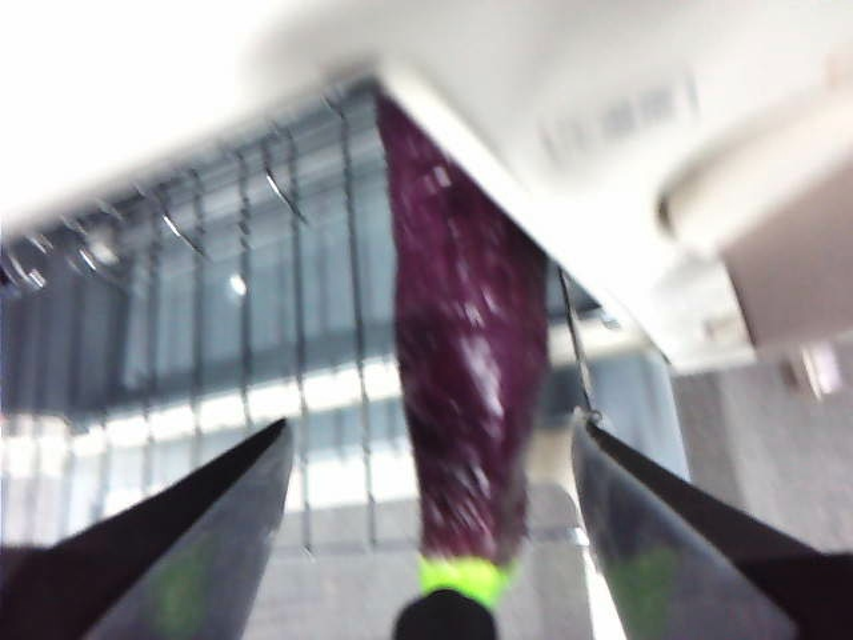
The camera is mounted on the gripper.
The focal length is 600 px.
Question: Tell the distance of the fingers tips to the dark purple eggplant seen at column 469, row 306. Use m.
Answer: roughly 0.030 m

